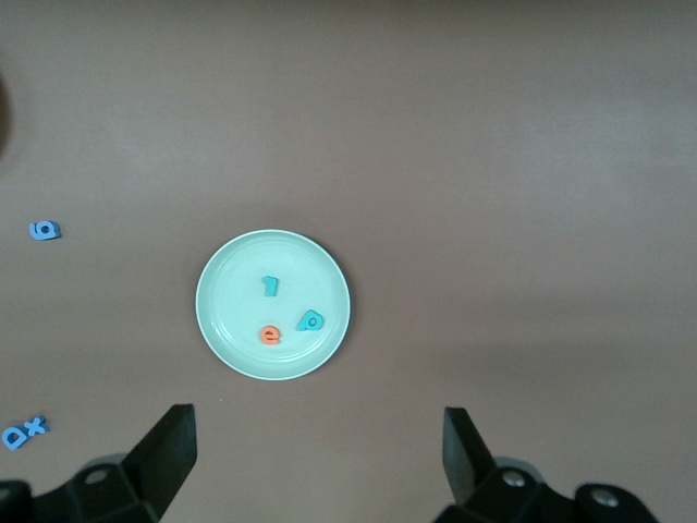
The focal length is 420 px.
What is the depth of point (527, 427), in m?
0.585
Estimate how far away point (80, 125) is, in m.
0.540
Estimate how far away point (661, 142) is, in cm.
53.3
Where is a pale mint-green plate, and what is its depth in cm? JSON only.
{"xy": [272, 277], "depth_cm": 55.3}
